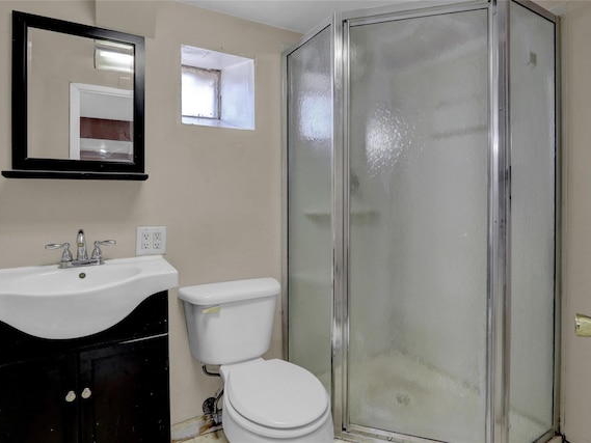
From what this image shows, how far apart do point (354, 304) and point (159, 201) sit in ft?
3.35

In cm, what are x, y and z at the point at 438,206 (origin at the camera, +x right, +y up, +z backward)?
(62, 6, -166)

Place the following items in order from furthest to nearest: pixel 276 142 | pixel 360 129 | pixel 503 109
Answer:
pixel 276 142
pixel 360 129
pixel 503 109

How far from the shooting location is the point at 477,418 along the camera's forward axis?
62.5 inches

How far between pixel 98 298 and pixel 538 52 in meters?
1.92

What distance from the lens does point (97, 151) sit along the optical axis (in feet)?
5.11

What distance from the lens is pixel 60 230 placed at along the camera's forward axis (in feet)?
5.02

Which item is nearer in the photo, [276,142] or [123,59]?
[123,59]

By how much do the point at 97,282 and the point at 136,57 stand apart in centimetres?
97

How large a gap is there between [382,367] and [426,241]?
0.62m

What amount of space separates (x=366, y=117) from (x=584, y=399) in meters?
1.53

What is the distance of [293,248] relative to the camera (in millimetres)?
2048

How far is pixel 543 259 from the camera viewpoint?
1669 millimetres

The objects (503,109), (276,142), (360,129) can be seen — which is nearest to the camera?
(503,109)

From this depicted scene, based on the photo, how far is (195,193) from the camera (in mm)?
1830

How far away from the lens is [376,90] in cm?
169

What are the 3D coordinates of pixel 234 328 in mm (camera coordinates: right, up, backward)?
(-279, -487, -1721)

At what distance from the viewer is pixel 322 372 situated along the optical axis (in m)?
1.89

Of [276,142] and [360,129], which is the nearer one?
[360,129]

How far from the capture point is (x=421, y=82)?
1628mm

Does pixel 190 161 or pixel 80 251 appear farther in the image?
pixel 190 161

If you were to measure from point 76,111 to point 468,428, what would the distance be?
2089mm

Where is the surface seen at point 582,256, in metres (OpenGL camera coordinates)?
(1.21, -0.15, -1.64)
